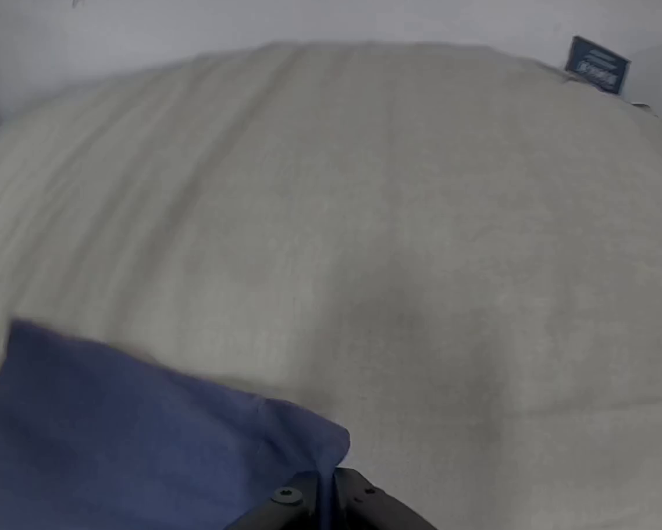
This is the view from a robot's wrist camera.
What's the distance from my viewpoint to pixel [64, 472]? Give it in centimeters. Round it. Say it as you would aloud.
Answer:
Eleven centimetres
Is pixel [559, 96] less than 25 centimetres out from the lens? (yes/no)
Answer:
No
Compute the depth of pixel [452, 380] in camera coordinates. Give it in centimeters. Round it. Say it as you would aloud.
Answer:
Fourteen centimetres
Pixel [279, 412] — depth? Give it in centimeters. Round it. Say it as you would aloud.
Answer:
Twelve centimetres
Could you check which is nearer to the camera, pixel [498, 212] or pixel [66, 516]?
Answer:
Pixel [66, 516]
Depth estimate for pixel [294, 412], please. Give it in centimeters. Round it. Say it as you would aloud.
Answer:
Twelve centimetres
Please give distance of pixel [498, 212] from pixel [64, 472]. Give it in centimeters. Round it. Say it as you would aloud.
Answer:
Thirty centimetres
